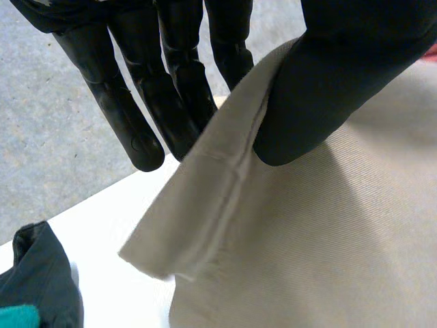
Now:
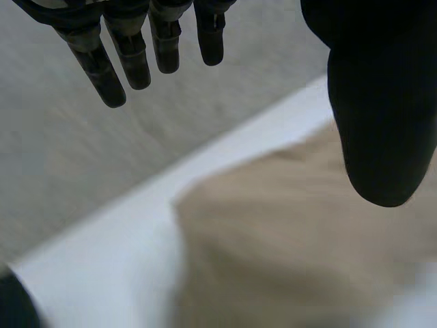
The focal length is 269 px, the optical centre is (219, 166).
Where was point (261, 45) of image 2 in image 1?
[278, 28]
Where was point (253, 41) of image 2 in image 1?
[270, 24]
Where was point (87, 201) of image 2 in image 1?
[108, 172]
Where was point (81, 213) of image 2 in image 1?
[102, 183]
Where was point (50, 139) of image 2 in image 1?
[76, 115]
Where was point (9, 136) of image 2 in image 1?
[41, 111]
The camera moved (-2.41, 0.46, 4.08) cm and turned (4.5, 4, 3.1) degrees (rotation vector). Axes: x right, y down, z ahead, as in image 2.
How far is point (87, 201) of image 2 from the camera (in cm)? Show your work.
In image 1: (108, 172)
Lens distortion: small
Without the rotation = (108, 172) rotated by (-4.5, -4, -3.1) degrees = (86, 201)
Shift in x = 86 - 87 = -1 px, too small to triangulate
Depth by eye ≈ 57.5 cm
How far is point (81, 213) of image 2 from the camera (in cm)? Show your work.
In image 1: (102, 183)
Lens distortion: small
Without the rotation = (102, 183) rotated by (-4.5, -4, -3.1) degrees = (79, 212)
Shift in x = 79 - 81 = -2 px, too small to triangulate
Depth by eye ≈ 57.1 cm
